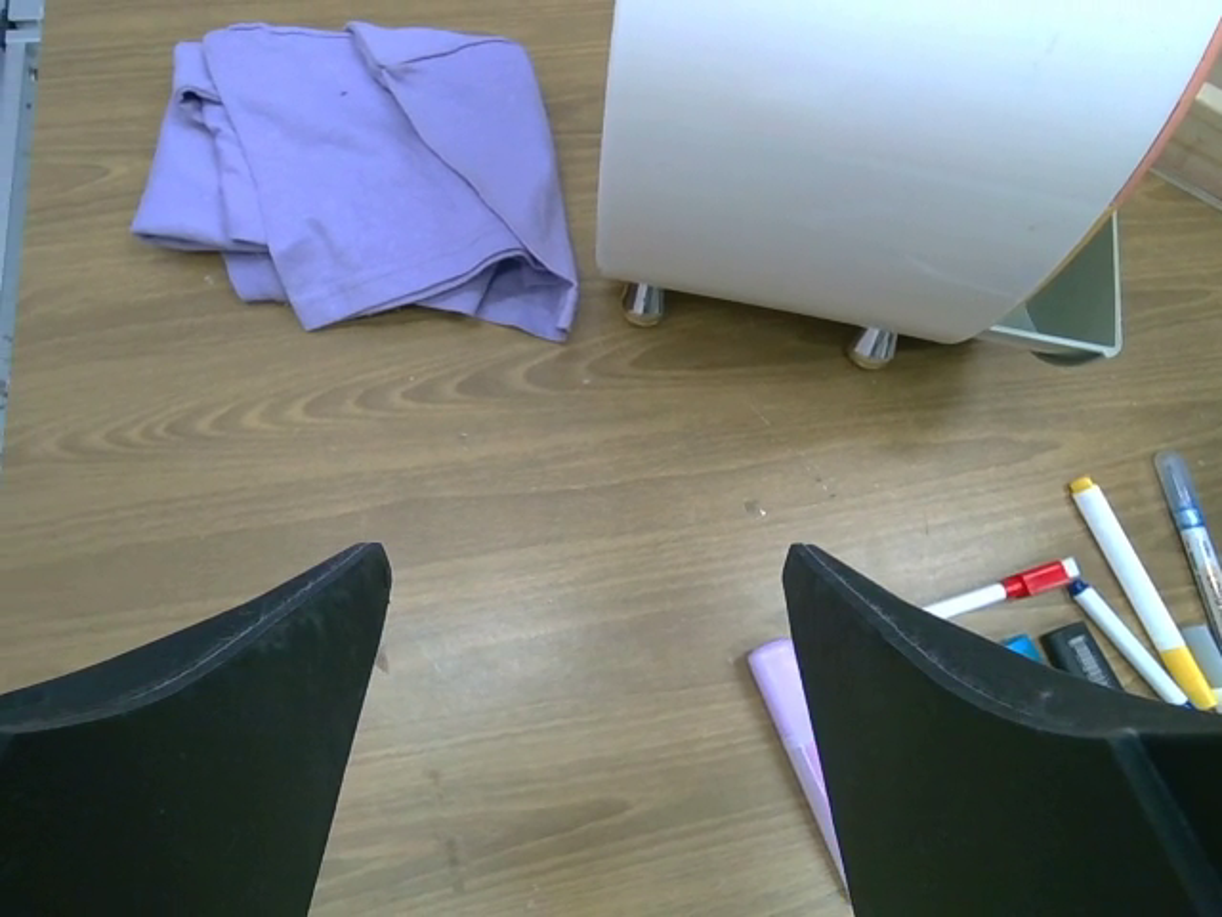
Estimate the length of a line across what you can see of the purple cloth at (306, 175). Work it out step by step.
Physical size ≈ 21.2 cm
Opposite edges: (152, 169), (558, 185)
Size in the image = √((558 − 152)² + (185 − 169)²) = 406 px
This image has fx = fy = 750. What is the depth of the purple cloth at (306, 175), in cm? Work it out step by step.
Depth = focal length × physical size ÷ size in the image = 750 × 21.2 ÷ 406 = 39.2 cm
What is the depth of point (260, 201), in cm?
38.0
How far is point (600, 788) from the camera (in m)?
0.333
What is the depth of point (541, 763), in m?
0.334
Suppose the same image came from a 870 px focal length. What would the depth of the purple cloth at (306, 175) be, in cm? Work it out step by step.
Depth = focal length × physical size ÷ size in the image = 870 × 21.2 ÷ 406 = 45.4 cm
